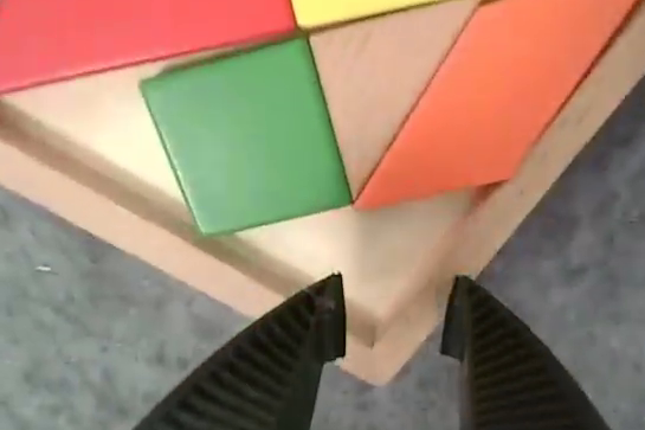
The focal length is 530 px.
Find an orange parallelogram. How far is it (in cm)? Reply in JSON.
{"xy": [509, 85], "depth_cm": 10.7}
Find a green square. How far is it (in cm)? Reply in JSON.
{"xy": [243, 133], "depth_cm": 11.0}
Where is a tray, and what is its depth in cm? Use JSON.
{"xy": [571, 128], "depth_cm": 11.0}
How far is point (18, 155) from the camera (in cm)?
11.2
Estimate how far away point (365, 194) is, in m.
0.12
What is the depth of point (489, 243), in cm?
11.9
